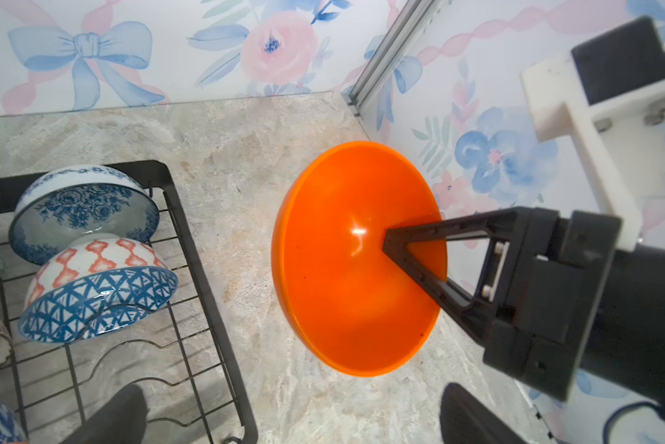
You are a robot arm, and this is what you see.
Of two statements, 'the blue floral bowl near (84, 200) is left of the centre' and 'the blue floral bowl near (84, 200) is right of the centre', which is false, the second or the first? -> the second
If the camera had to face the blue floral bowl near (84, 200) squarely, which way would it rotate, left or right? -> left
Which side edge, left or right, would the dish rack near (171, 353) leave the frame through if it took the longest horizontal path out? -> right
